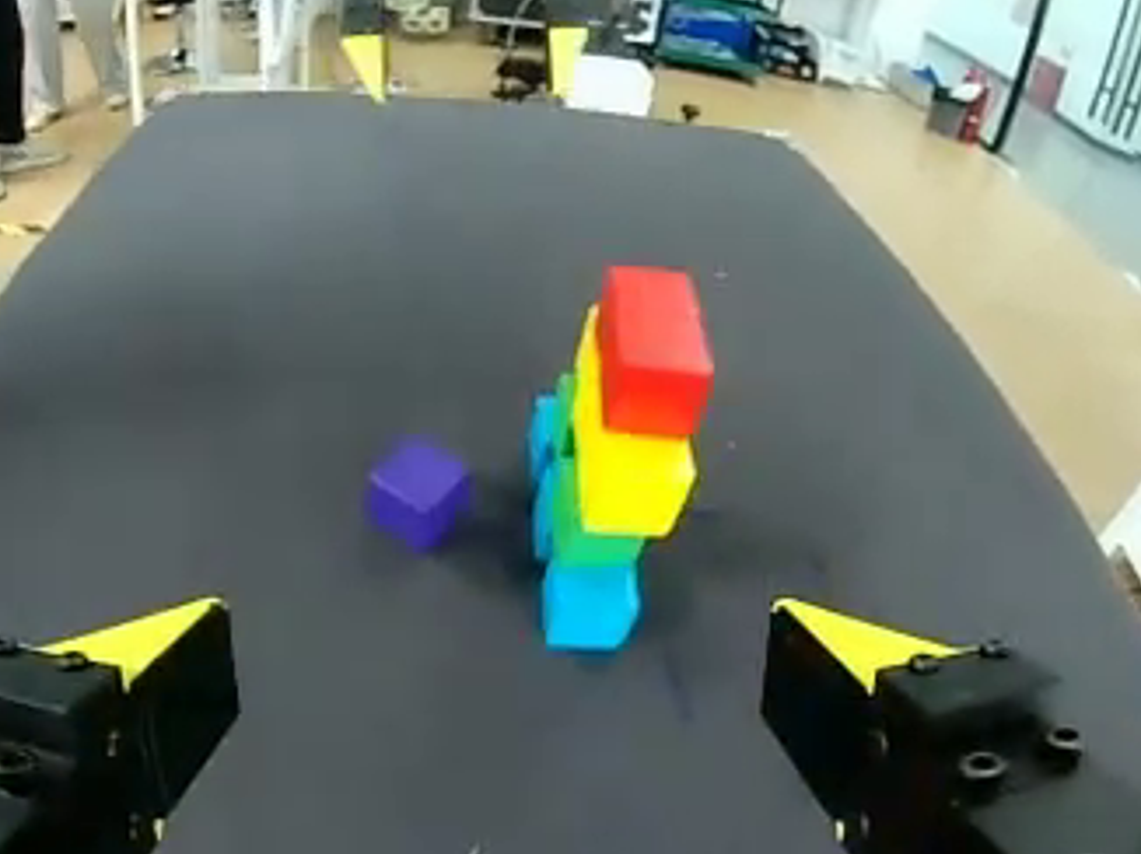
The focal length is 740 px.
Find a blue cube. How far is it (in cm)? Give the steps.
Pixel: (593, 603)
Edge pixels: (544, 609), (638, 609)
Size in pixels = 638 − 544 = 94 px
Real size ≈ 3.5 cm
Distance from the camera = focal length × real size / size in pixels = 740 × 3.5 / 94 = 27.6 cm
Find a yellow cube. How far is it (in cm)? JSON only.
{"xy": [631, 481], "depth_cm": 23.4}
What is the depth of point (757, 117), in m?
3.381
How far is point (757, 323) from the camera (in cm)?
47.4
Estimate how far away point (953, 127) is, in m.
3.927
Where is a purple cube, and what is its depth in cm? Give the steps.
Pixel: (421, 484)
Edge pixels: (392, 530), (443, 454)
Size in pixels = √((443 − 392)² + (530 − 454)²) = 92 px
Real size ≈ 3.8 cm
Distance from the camera = focal length × real size / size in pixels = 740 × 3.8 / 92 = 30.6 cm
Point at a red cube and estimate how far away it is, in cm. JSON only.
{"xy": [656, 358], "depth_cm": 22.7}
